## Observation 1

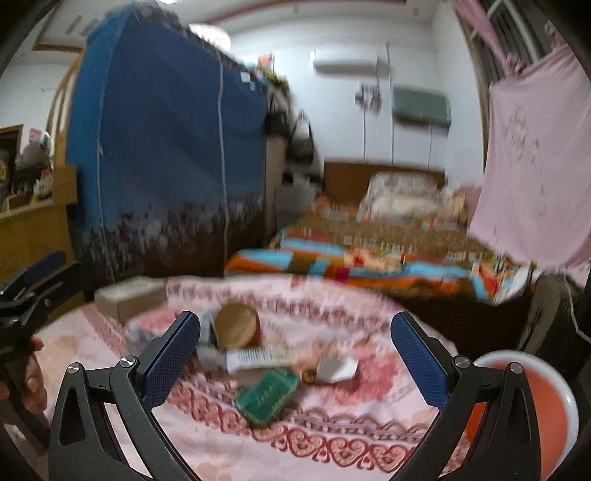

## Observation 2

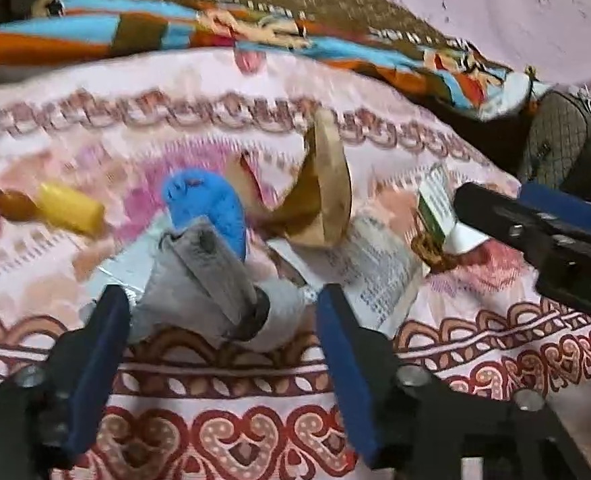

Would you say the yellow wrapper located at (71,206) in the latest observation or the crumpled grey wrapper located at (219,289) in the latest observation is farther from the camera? the yellow wrapper
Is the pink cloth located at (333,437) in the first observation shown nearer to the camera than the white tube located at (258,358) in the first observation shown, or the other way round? the pink cloth
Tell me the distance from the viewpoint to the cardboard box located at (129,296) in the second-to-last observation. 29.6 centimeters
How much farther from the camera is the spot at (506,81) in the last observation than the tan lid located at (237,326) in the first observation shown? 62.1 centimeters
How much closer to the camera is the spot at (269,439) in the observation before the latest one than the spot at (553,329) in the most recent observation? 5.2 centimeters
